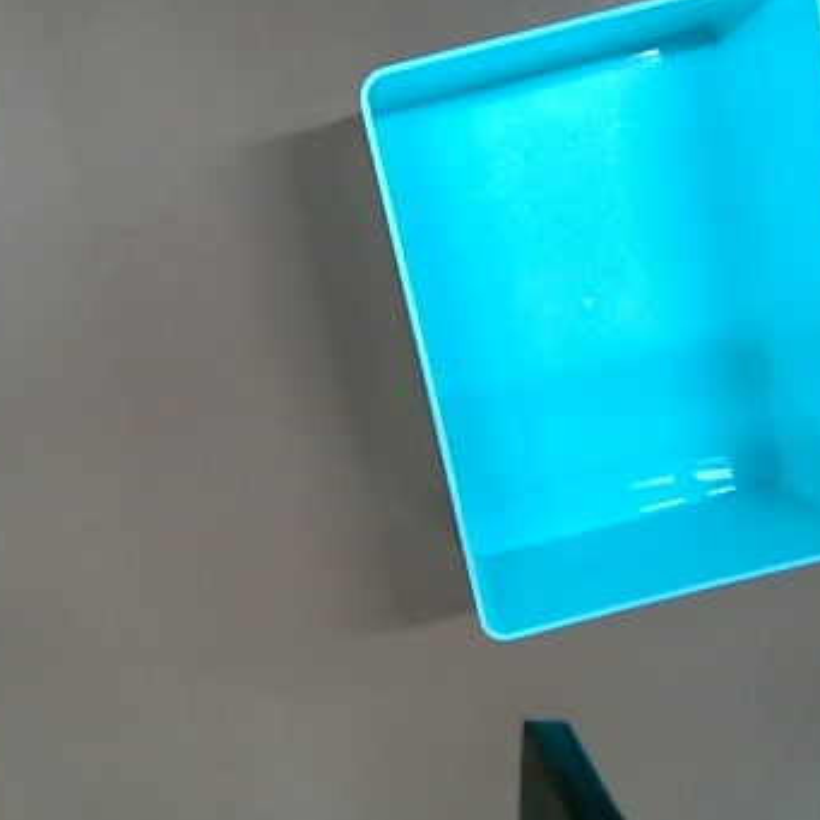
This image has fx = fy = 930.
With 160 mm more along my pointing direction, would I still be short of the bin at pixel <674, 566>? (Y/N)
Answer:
Y
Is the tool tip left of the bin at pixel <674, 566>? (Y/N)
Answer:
Y
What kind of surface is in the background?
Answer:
A plain, smooth grey-brown surface
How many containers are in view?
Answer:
There is one container.
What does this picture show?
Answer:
An empty bright blue plastic bin sits on a plain grey-brown surface, with a dark gripper tip poking in at the bottom edge.
